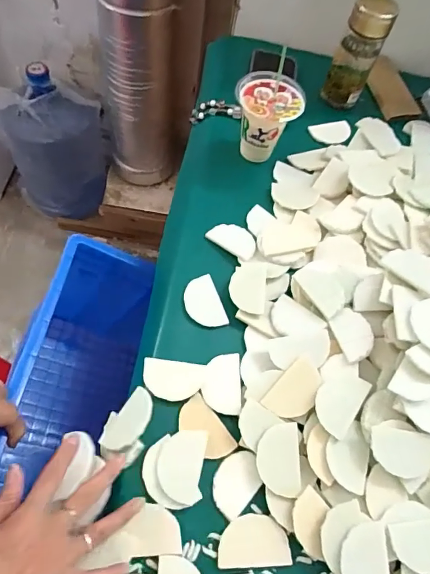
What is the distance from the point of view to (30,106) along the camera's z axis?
111.2 cm

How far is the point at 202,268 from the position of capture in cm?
54.4

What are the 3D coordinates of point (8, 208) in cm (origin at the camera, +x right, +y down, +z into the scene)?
(-69.6, -26.4, 144.2)

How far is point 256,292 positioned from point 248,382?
0.370 feet

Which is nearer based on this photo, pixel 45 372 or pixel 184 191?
pixel 184 191

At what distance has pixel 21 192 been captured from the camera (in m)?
1.430

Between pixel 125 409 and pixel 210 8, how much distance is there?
111.4 cm

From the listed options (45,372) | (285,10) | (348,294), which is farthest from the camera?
(285,10)

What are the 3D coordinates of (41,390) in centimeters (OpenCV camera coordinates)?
(-29.2, 17.3, 71.8)

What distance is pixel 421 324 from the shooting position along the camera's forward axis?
447 mm

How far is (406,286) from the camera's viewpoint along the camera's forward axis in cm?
47.9

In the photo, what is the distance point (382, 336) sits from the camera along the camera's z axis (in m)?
0.486

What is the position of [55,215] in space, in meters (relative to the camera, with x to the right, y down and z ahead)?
(-0.518, -0.231, 1.391)

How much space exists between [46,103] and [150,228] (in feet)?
1.538

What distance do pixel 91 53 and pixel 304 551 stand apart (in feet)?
4.158

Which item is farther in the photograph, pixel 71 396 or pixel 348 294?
pixel 71 396

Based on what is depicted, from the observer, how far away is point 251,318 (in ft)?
1.668

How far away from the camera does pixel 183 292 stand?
523 millimetres

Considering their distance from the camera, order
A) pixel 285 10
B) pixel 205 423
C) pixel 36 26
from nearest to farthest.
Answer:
pixel 205 423 < pixel 285 10 < pixel 36 26

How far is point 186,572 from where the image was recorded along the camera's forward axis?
15.24 inches

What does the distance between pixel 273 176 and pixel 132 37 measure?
579 mm

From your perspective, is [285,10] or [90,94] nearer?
[285,10]

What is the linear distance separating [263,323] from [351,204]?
222 mm
